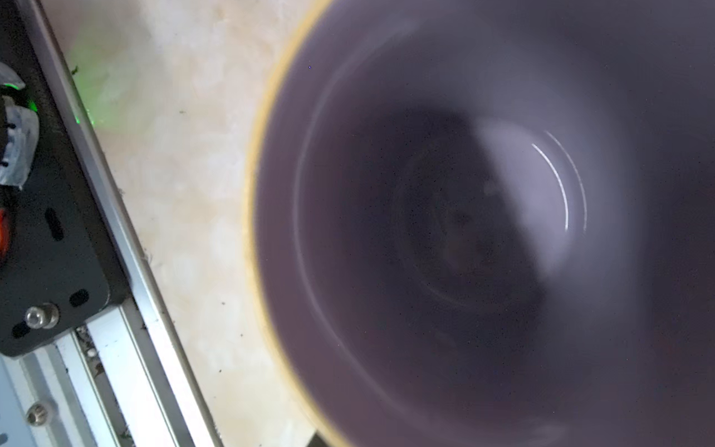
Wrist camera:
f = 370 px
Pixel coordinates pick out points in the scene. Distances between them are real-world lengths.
The distance of the spot at pixel (6, 289) from the spot at pixel (183, 100) is about one hundred twenty-two millimetres.
The distance of the spot at pixel (166, 261) from the spot at pixel (100, 229) is about thirty-five millimetres.
The distance of the spot at pixel (44, 319) from the spot at pixel (230, 281) is about eighty-six millimetres.
The scene depth at the spot at pixel (6, 289) is two hundred nine millimetres.
